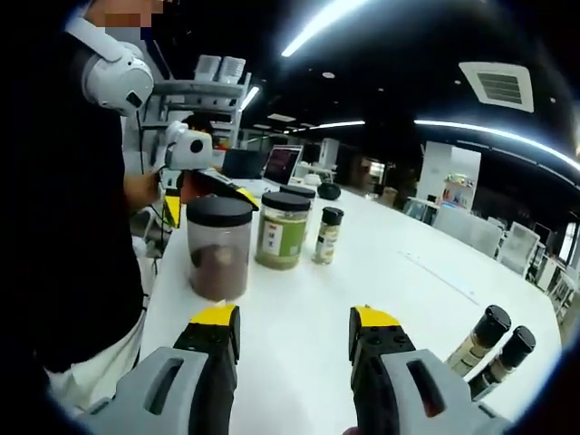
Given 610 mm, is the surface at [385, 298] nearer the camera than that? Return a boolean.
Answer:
True
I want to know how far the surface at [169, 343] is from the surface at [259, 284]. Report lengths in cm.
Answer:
16.7
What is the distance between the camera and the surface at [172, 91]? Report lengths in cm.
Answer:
177.6
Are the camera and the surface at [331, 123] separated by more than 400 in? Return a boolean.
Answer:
False
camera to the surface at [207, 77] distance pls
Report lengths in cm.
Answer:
170.8
